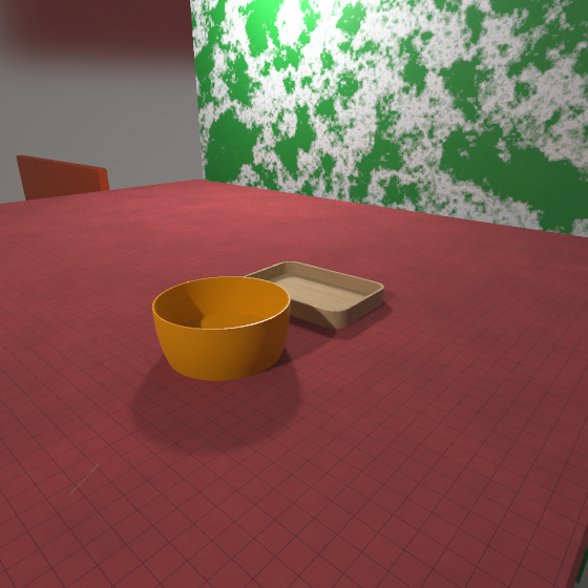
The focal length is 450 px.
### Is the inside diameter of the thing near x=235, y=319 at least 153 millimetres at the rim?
No.

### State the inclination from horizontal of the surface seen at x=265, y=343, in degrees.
84

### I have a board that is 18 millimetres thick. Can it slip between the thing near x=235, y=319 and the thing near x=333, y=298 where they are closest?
Yes.

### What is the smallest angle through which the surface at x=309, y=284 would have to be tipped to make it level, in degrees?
1

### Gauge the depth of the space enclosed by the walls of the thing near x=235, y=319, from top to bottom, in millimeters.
27

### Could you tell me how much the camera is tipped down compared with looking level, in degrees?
22

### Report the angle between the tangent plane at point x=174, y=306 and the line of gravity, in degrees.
5

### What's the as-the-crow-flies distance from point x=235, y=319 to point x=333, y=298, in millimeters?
91

